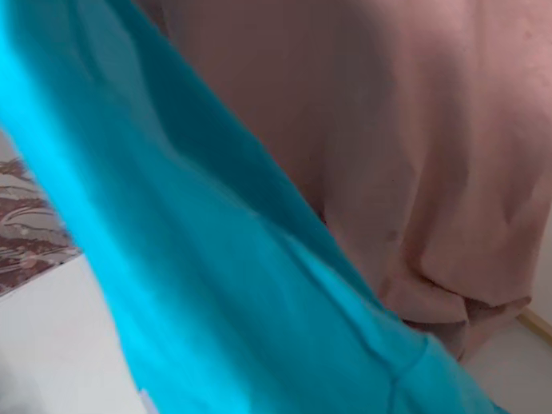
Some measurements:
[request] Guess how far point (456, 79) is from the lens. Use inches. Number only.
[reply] 16.6
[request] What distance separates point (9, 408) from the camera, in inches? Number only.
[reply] 23.9
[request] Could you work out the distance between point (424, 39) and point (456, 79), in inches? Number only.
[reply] 1.6
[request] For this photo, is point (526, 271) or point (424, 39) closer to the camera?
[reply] point (424, 39)
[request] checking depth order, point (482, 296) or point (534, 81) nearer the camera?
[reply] point (534, 81)
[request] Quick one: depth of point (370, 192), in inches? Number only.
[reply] 18.4
